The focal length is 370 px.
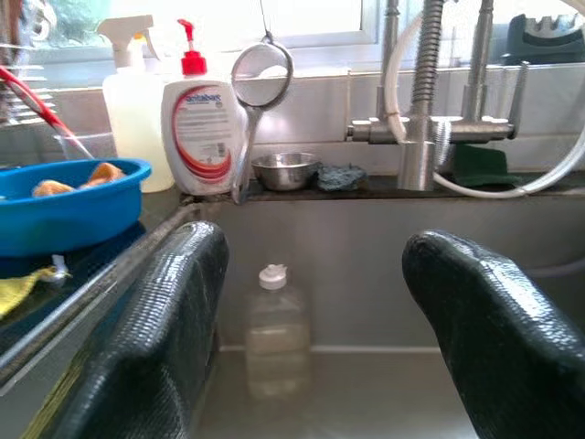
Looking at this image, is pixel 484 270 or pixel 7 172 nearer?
pixel 484 270

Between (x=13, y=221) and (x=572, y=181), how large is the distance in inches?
21.66

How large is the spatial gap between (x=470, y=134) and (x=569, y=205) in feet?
0.453

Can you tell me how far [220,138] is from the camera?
0.415 m

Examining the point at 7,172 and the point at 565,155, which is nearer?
the point at 7,172

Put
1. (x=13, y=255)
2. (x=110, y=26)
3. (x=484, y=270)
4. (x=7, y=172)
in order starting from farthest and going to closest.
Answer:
(x=110, y=26), (x=7, y=172), (x=13, y=255), (x=484, y=270)

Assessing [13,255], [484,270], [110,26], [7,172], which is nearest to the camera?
[484,270]

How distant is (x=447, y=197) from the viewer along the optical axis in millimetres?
410

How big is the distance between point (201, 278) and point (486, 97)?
41.6cm

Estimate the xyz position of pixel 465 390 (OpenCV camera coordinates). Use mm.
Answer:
(35, 36, 75)

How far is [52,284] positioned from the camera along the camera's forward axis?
0.805ft

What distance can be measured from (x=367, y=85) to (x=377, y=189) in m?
0.124

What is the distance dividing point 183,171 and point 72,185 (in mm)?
114

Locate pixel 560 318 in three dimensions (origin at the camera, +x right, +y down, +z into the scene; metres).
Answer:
(0.043, 0.017, 0.059)

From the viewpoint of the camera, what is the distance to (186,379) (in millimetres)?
67

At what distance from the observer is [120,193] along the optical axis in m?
0.301

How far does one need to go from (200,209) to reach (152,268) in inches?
14.85

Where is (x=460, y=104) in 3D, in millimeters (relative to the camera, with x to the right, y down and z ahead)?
(189, -129, 418)

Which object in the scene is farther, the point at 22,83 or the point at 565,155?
the point at 565,155

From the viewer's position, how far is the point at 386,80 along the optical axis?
384 mm

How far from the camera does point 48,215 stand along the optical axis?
0.266m

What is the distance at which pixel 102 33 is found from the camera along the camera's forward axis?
415 mm

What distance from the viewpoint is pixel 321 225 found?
437 millimetres
